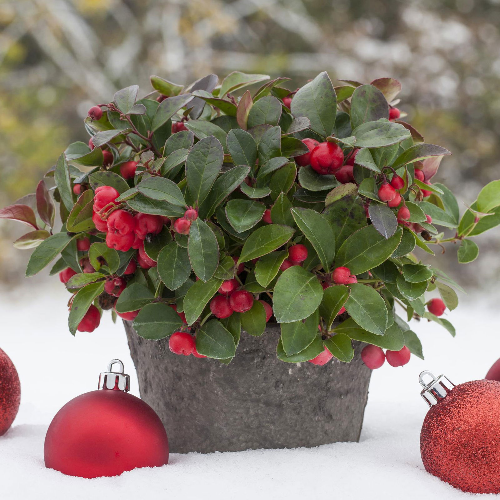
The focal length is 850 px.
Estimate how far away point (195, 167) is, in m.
0.390
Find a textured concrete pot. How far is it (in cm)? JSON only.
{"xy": [249, 397], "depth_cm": 43.1}
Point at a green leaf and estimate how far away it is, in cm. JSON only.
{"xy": [203, 167], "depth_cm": 39.0}
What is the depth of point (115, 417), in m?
0.413
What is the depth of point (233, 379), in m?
0.430
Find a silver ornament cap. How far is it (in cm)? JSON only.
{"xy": [114, 378], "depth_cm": 44.0}
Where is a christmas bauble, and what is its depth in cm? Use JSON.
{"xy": [106, 431], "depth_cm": 40.7}
